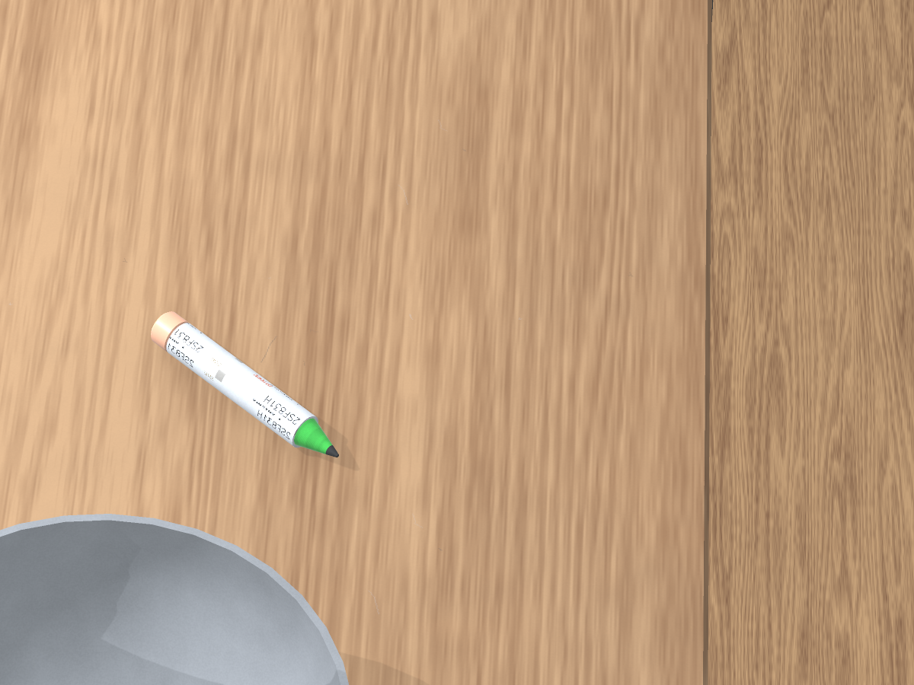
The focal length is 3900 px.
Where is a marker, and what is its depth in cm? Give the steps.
Pixel: (240, 383)
Endpoints: (236, 403), (258, 374)
Size in pixels = √((258 − 236)² + (403 − 374)²) = 36 px
True size ≈ 1.5 cm
Distance = focal length × true size / size in pixels = 3900 × 1.5 / 36 = 162.5 cm
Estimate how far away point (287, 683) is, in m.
1.464
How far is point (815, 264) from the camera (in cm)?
260.6
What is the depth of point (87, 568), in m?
1.485
